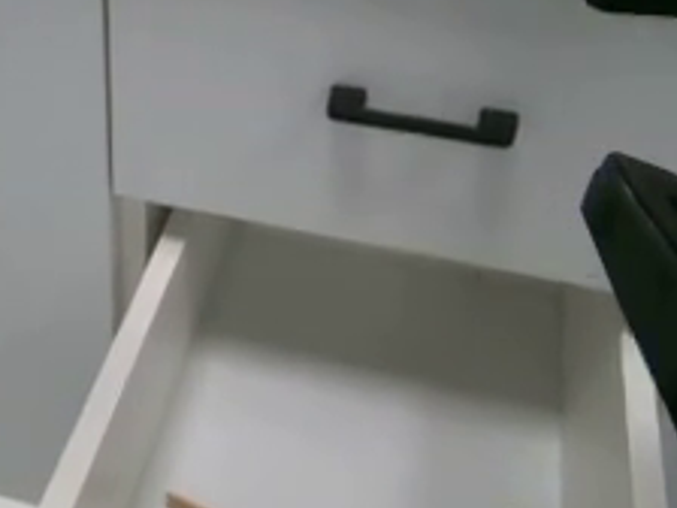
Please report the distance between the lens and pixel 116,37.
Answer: Somewhere near 56.9 centimeters.
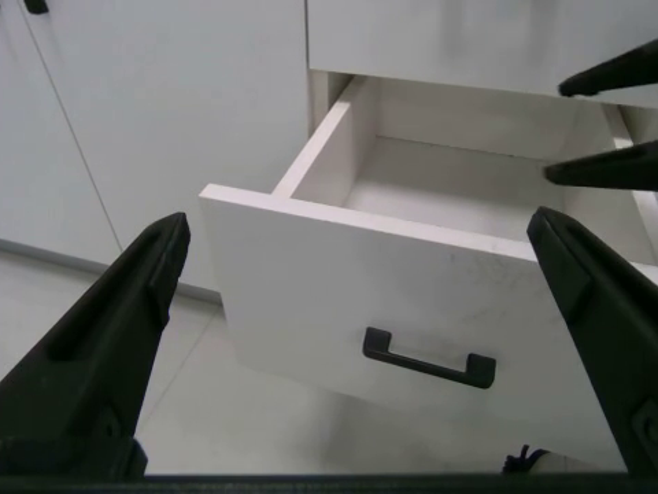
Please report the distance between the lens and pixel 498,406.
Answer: Somewhere near 37.9 centimeters.
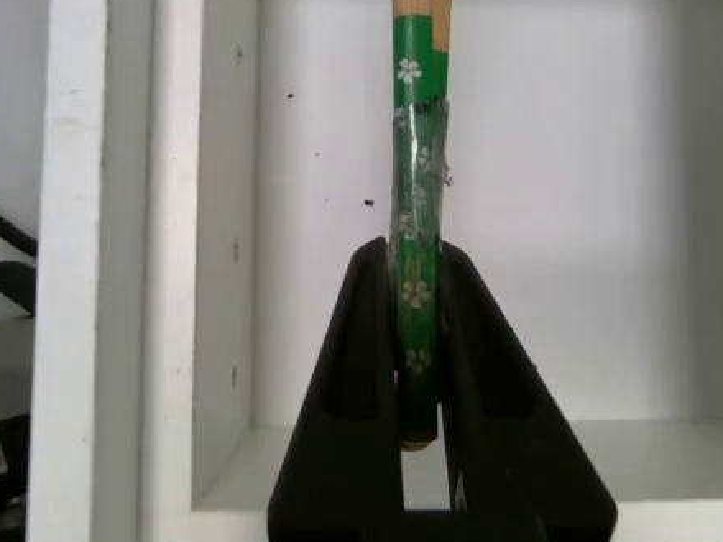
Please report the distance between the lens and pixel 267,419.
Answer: Somewhere near 33.1 centimeters.
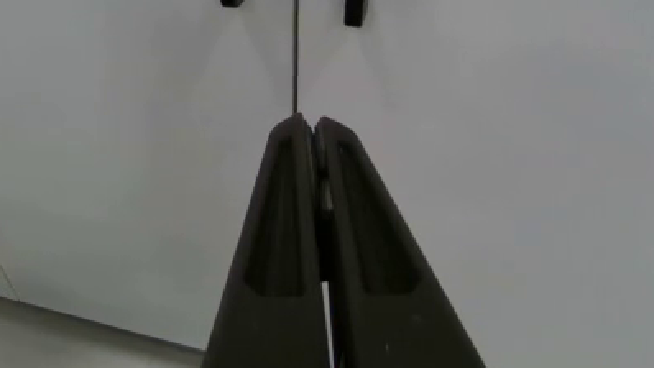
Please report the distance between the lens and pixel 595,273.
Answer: Somewhere near 45.9 centimeters.
